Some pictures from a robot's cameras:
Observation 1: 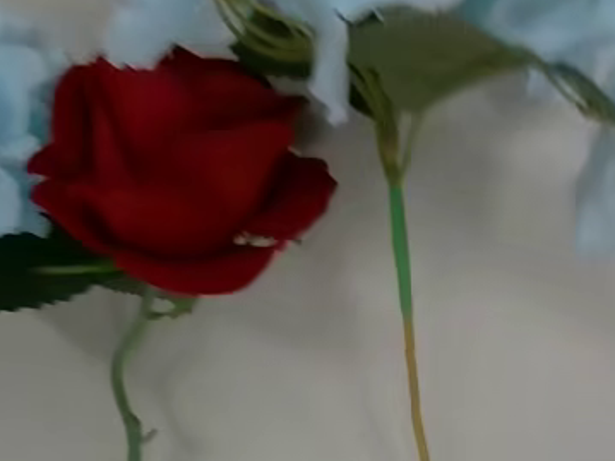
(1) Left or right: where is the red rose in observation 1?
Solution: left
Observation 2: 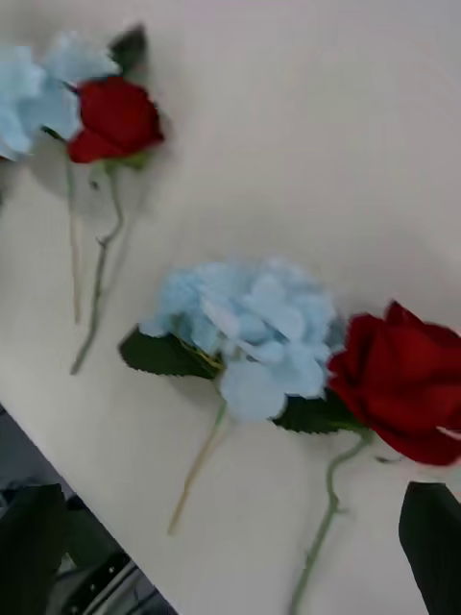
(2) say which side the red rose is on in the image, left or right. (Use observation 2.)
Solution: right
